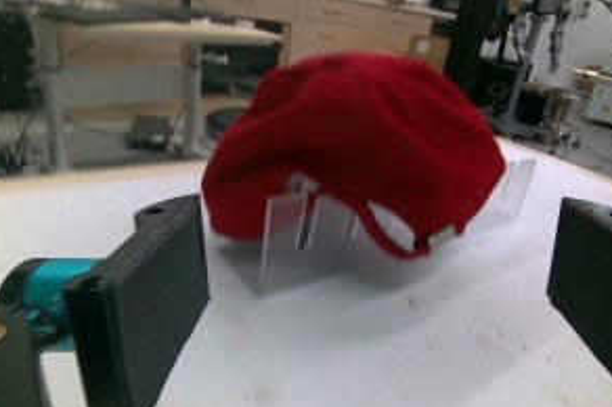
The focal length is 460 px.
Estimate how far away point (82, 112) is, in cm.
236.7
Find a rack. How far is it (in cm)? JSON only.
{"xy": [294, 240], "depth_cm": 28.2}
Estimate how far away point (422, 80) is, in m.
0.303
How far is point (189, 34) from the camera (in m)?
1.462
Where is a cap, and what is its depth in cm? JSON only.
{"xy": [357, 145], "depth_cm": 26.0}
